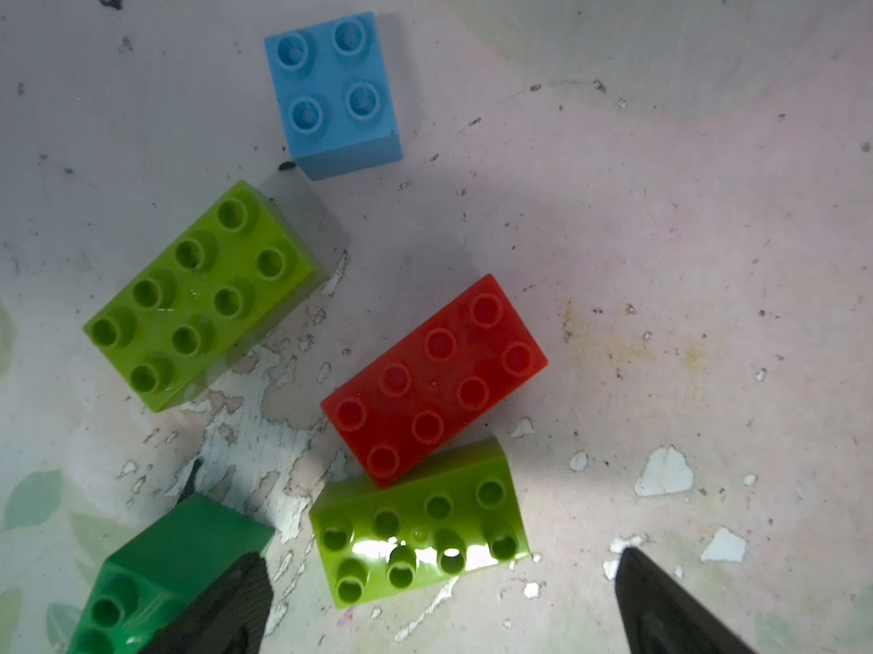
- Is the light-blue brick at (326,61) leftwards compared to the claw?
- yes
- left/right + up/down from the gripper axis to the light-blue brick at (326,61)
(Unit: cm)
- 3.2 cm to the left; 10.5 cm up
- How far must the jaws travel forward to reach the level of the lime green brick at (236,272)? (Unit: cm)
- 4.4 cm
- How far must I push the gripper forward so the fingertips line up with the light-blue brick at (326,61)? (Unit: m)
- 0.067 m
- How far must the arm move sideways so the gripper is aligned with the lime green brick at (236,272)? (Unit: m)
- 0.059 m to the left
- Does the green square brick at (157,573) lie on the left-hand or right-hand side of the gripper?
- left
